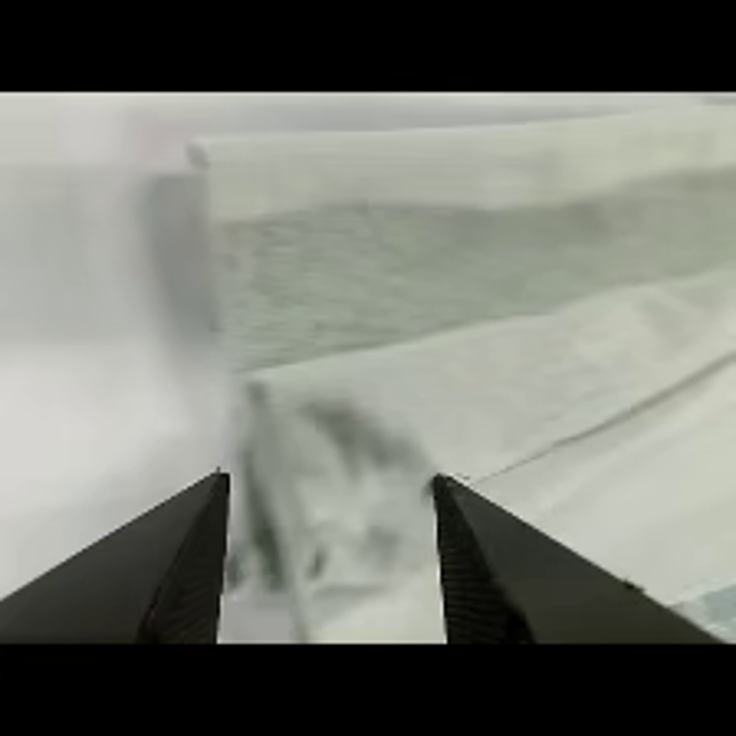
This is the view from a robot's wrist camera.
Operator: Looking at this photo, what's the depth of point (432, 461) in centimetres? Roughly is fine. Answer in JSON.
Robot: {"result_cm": 23}
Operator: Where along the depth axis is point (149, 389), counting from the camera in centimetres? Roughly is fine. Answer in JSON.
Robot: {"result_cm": 19}
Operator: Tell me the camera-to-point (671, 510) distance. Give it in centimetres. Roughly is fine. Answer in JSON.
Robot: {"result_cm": 28}
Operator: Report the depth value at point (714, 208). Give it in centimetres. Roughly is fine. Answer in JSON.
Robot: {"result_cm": 26}
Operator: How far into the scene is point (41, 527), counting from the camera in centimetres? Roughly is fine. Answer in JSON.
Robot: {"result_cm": 18}
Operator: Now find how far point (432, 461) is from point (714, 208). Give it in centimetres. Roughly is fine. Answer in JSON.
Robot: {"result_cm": 13}
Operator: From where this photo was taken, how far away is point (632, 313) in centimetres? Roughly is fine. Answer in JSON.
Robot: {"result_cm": 25}
